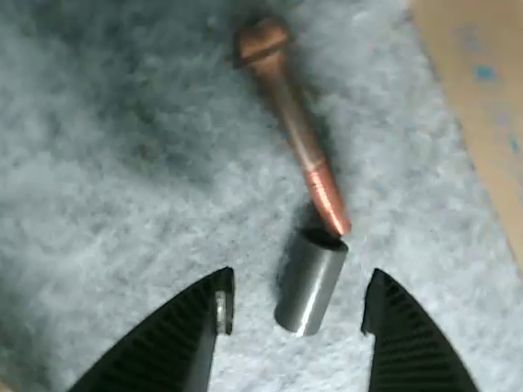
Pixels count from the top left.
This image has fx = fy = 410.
What is the distance between the camera and the sleeve located at (x=310, y=281)? I need it in mm. -> ~145 mm.
Which sits in front relative to the camera, point (x=518, y=113) or the bolt located at (x=287, y=110)? -> Point (x=518, y=113).
Could you check which is nearer to the camera, point (x=143, y=135) or point (x=399, y=251)? -> Point (x=143, y=135).
Give me the range from the camera to point (x=462, y=290). I need it in mm. -> ~168 mm.
How far away from the viewer does point (x=486, y=103) sit? I need it in mm. -> ~123 mm.
Can you tell how far point (x=259, y=207) is from the camera? I need it in mm. -> ~147 mm.
How far from the camera would you say point (x=57, y=296) is? I need it in mm. -> ~146 mm.
